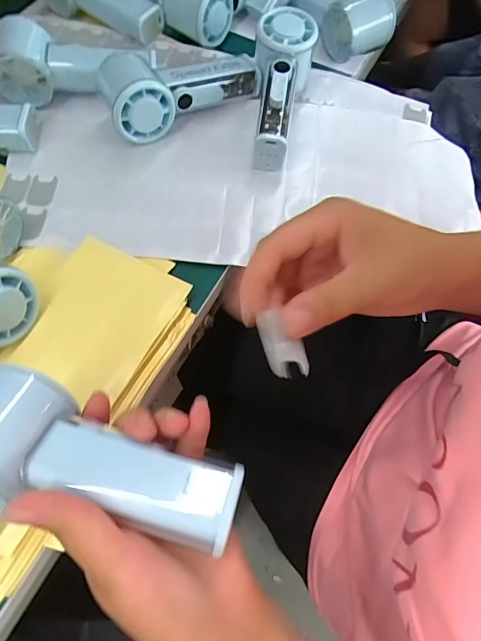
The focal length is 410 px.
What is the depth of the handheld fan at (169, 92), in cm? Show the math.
Endpoints: (97, 83), (259, 91)
Physical span ≈ 15.6 cm
Span in the image = √((259 − 97)² + (91 − 83)²) = 162 px
Depth = focal length × physical span / span in the image = 410 × 15.6 / 162 = 39.5 cm
